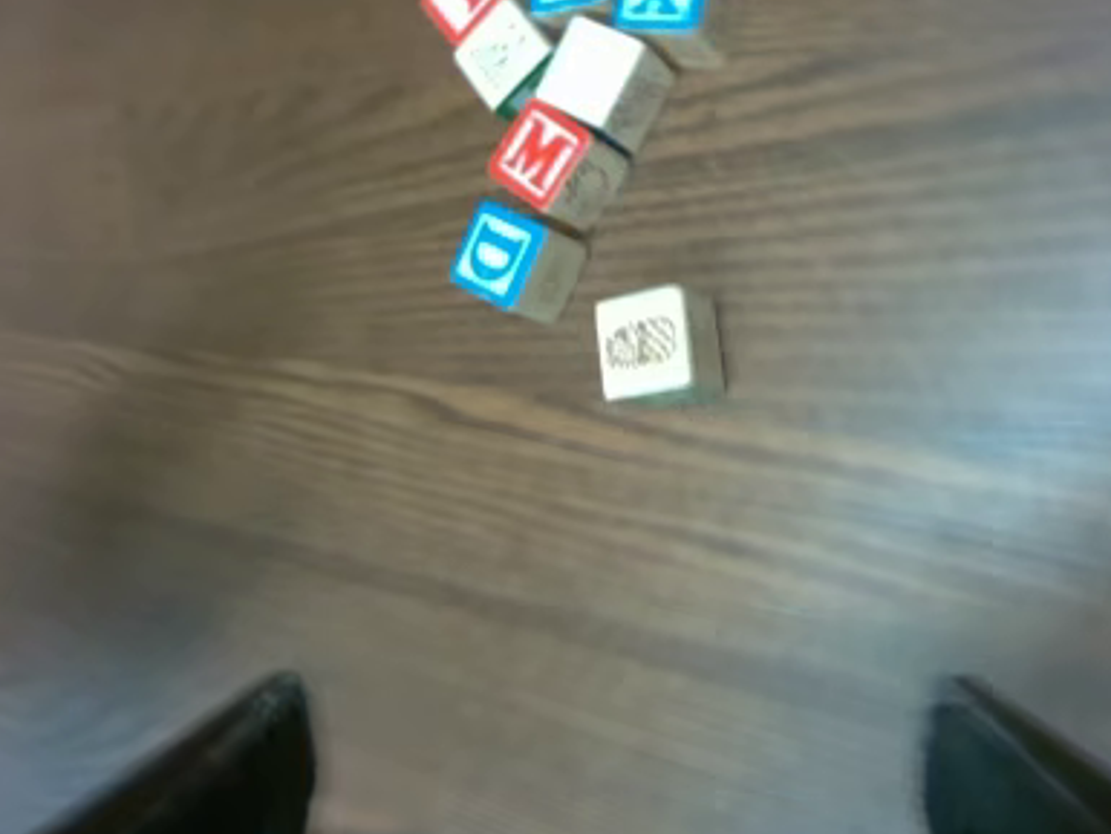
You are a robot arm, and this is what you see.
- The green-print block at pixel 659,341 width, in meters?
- It's about 0.039 meters across.
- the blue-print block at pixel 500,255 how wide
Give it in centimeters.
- That'd be about 4.2 centimeters.
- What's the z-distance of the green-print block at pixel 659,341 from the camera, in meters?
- Approximately 0.284 meters.
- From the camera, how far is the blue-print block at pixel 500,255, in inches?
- 12.4 inches.
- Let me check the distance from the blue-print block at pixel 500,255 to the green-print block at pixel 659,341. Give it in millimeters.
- ~67 millimeters
